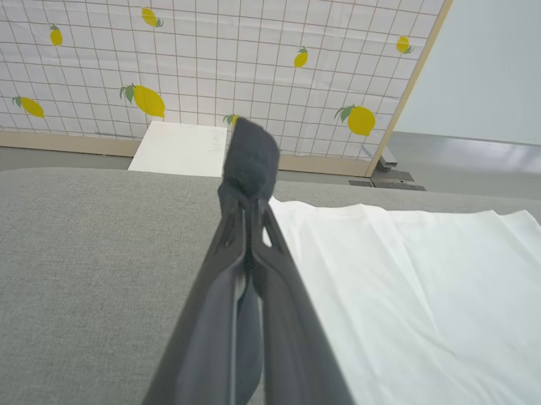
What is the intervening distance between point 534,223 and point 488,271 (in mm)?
134

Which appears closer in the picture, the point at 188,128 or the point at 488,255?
the point at 488,255

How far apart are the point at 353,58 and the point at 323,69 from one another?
0.068 m

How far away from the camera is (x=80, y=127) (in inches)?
30.75

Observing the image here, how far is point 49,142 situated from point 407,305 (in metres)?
0.964

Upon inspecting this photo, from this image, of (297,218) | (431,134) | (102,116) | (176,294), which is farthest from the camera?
(431,134)

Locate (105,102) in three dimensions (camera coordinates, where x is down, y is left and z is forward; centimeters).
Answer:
(-26.2, 43.1, 73.1)

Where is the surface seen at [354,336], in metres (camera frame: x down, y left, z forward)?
(0.108, -0.066, 0.254)

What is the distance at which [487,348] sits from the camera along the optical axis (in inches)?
10.45

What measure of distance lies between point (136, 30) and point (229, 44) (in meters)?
0.207

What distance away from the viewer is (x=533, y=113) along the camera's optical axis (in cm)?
101.1

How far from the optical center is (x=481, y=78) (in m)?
0.916

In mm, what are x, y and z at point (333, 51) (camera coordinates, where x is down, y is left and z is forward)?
(-340, -140, 678)

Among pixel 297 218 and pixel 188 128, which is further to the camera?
pixel 188 128

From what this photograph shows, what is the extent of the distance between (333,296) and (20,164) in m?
0.949

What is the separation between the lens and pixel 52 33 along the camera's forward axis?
59.9 cm

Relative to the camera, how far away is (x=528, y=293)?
1.025 feet

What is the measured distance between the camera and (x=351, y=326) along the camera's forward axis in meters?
0.259

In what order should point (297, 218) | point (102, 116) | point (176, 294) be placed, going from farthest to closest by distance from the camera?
point (102, 116) → point (297, 218) → point (176, 294)

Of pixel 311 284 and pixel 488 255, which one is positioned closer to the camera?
pixel 311 284

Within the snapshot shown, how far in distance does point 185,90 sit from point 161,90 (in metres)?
0.059

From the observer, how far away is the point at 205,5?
1.936 ft

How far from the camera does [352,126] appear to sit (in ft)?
2.701
